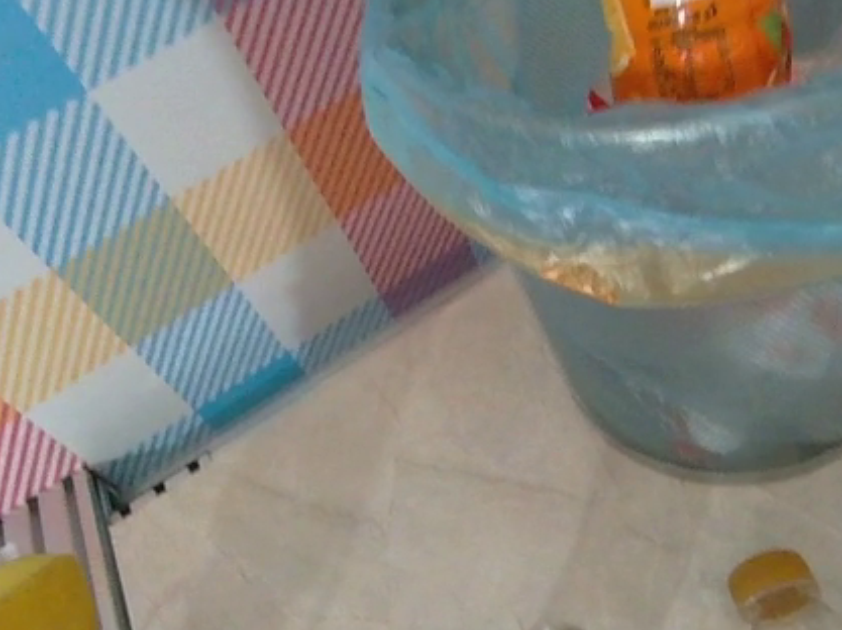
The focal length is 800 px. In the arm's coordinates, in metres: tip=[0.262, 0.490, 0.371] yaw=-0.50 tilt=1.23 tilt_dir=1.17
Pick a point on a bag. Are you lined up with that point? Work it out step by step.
Bag: pixel (697, 192)
Spot straight below the gripper: below the image
Offset right in the image ≈ 0.051 m
Offset up in the image ≈ 0.158 m
Image right, in the arm's axes = (cos(yaw), sin(yaw)) = (cos(-0.50), sin(-0.50)) = (0.878, -0.479)
Image up, in the arm's axes = (-sin(yaw), cos(yaw)) = (0.479, 0.878)
Move = offset right · image right + offset up · image up = 0.051 · (0.878, -0.479) + 0.158 · (0.479, 0.878) = (0.120, 0.114) m
Goal = tip + move = (0.262, 0.490) + (0.120, 0.114) = (0.382, 0.604) m
Length of the move = √(0.120² + 0.114²) = 0.166 m
Lined up (within 0.02 m)? 0.166 ≥ 0.02, so no
